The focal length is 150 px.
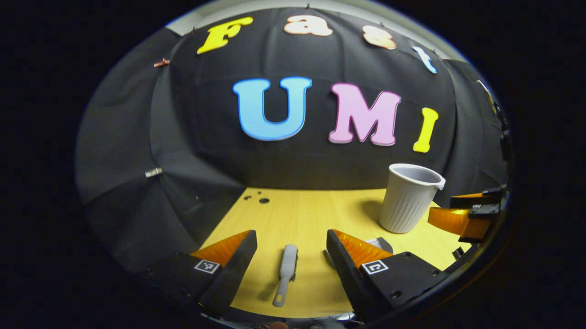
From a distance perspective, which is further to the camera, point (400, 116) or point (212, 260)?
point (400, 116)

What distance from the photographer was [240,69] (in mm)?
348

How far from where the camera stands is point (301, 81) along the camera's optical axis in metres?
0.37

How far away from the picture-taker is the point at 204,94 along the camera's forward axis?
1.288ft

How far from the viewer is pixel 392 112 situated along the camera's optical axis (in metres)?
0.39

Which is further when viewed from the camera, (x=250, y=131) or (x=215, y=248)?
(x=250, y=131)

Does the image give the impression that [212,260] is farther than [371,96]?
No

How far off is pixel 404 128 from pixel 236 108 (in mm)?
607

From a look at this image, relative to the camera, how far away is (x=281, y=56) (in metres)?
0.33

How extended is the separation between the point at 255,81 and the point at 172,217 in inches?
25.74

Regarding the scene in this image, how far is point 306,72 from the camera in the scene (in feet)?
1.17

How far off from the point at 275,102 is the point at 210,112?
0.24 m

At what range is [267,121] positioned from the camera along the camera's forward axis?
0.44m

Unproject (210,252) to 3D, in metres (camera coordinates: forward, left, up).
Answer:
(0.075, 0.059, -0.069)

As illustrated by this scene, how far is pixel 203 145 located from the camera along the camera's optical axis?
19.14 inches

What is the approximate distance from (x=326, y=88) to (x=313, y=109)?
0.298ft

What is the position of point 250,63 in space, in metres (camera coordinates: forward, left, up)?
(0.340, 0.134, 0.374)

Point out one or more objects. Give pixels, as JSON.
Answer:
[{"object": "grey dustpan", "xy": [382, 243]}, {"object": "yellow desktop", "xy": [302, 214]}, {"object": "small grey broom", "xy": [286, 273]}]
